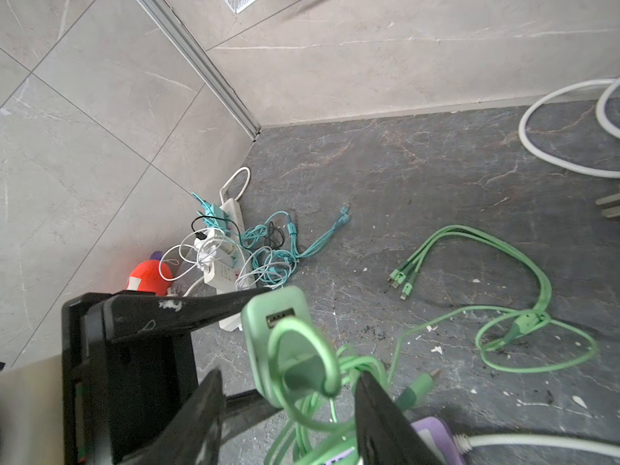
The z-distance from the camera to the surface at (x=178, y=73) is 65.4 cm.
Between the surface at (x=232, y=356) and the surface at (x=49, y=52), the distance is 65.9 cm.
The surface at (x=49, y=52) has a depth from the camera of 47.4 cm.
